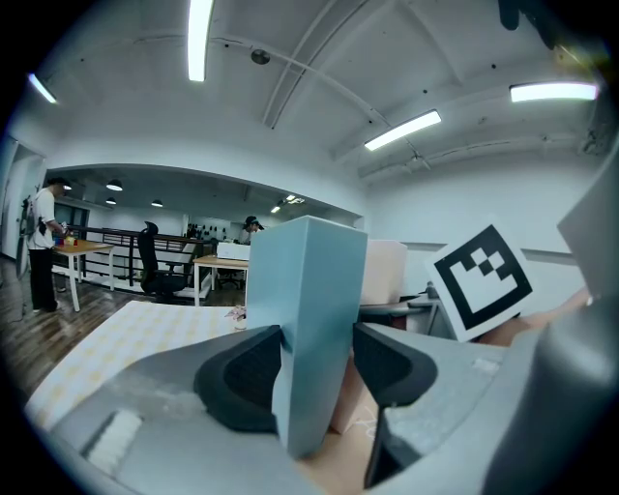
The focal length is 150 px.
Prompt: Estimate depth: the spot at pixel (408, 175). Answer in meters.
Response: 2.68 m.

Prompt: If I'm looking through this camera, how far away is the blue box, in meters?
Response: 0.09 m.

Prompt: Estimate the distance between the camera and the spot at pixel (427, 160). Answer in meters.
Response: 2.05 m.

